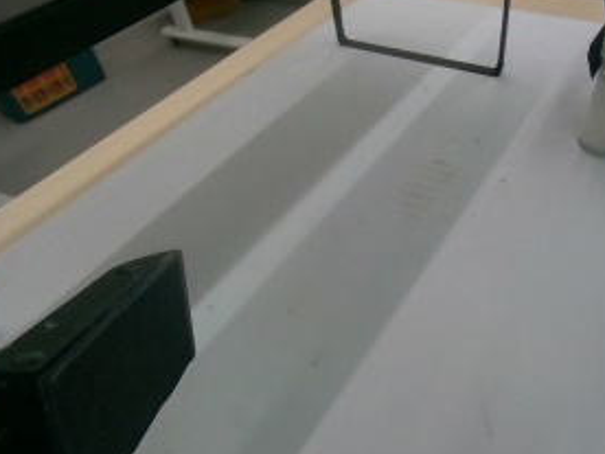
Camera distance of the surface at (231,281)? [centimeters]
Close to 30.0cm.

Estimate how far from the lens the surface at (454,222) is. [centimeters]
Estimated at 29.7cm.

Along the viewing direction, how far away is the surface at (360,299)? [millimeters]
I'd say 271mm.

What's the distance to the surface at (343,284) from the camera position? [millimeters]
Approximately 281mm.

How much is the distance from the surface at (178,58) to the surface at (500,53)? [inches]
59.3in

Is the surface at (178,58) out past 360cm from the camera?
no

